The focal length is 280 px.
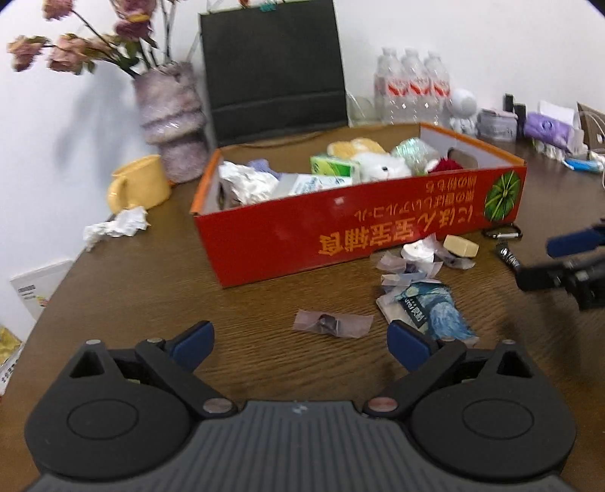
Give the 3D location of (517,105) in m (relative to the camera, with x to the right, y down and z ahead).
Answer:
(0.635, -0.437, 0.563)

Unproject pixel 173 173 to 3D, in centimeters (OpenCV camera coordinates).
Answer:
(-25.6, -16.0, 50.8)

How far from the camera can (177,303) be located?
0.750 ft

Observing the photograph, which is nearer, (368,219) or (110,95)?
(368,219)

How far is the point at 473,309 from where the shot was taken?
0.178 meters

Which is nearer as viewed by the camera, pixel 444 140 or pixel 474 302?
pixel 474 302

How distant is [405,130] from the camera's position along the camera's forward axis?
1.344ft

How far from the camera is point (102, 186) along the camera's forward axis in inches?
23.11

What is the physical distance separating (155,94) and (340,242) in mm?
446

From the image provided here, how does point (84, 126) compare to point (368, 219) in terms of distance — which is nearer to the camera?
point (368, 219)

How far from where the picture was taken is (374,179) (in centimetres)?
30.4

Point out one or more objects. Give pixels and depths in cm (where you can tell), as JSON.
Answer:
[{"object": "blue tissue pack", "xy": [435, 314], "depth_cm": 15.3}, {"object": "small clear wrapper", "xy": [333, 324]}]

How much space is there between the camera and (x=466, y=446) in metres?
0.040

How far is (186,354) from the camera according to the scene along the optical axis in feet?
0.362

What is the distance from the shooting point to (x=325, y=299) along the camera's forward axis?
8.31 inches

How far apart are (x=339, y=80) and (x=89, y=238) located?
508mm

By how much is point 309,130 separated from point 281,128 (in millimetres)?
55

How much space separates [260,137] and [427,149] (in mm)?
306
